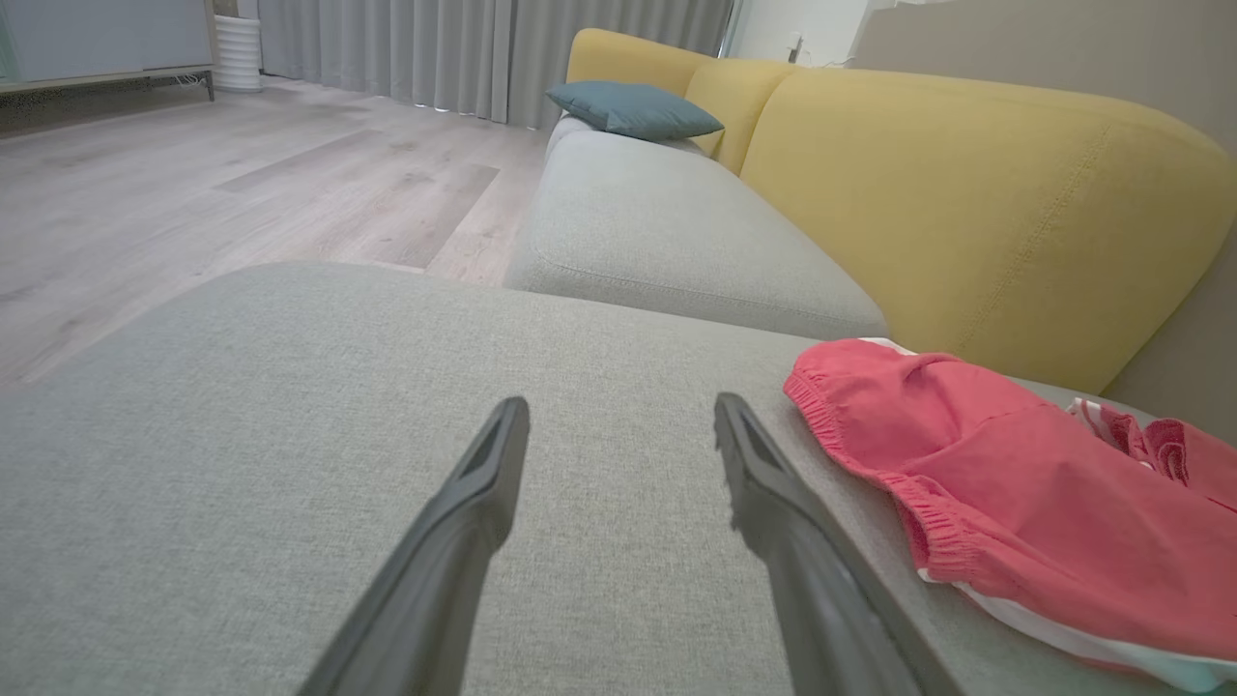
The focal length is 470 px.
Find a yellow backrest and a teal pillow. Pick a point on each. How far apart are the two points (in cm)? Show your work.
Yellow backrest: pixel (1016, 206), depth ≈ 56.9 cm
Teal pillow: pixel (642, 112), depth ≈ 152.9 cm
Gap across the image ≈ 75.9 cm
Depth gap = 152.9 - 56.9 = 96.0 cm
Straight-line distance = √(gap across the image² + depth gap²) = √(75.9² + 96.0²) = 122.4 cm
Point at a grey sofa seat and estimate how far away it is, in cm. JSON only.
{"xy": [229, 452], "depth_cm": 21.9}
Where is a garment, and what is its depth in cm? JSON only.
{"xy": [1084, 547], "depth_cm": 23.6}
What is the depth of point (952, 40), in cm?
113.3
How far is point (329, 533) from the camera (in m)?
0.20
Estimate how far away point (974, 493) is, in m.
0.24
